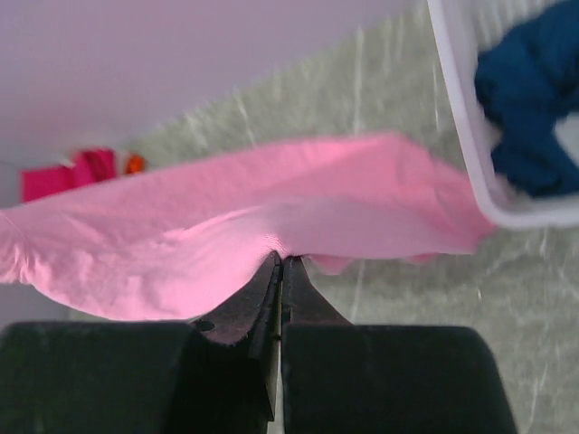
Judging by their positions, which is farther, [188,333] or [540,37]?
[540,37]

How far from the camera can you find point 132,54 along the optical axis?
0.532m

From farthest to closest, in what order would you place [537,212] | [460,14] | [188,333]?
[460,14] > [537,212] > [188,333]

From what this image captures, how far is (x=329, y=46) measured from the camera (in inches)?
22.90

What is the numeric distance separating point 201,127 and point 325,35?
28.9 centimetres

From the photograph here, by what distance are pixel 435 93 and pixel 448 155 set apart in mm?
93

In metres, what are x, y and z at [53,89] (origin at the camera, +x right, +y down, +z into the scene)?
(-0.402, -0.207, 0.581)

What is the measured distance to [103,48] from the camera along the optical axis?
510mm

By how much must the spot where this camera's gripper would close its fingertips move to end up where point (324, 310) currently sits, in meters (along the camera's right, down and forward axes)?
(0.012, 0.004, -0.064)

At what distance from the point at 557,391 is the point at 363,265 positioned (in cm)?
26.4

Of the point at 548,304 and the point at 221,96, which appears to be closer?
the point at 548,304

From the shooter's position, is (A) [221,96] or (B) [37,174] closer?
(A) [221,96]

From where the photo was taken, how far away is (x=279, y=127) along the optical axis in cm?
60.9

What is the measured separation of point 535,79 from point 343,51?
11.09 inches

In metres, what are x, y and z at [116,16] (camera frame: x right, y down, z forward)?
(-0.236, -0.260, 0.459)

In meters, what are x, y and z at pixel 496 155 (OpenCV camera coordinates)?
(0.235, -0.071, 0.416)

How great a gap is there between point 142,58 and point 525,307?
2.079 feet

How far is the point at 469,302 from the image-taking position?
0.450 meters

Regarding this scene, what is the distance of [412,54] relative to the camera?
1.701 feet

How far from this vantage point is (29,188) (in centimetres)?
75.3

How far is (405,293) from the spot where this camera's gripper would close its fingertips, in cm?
38.1

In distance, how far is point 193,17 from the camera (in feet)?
1.579

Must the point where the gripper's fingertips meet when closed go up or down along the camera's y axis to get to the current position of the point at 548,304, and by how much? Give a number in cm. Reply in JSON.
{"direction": "down", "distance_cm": 8.6}

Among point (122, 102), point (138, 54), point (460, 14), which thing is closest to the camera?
point (460, 14)

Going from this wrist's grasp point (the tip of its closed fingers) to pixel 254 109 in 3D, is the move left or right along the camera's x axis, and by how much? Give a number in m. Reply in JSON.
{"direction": "left", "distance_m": 0.070}

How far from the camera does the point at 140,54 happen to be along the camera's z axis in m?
0.534

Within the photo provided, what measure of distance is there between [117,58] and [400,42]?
1.401 ft
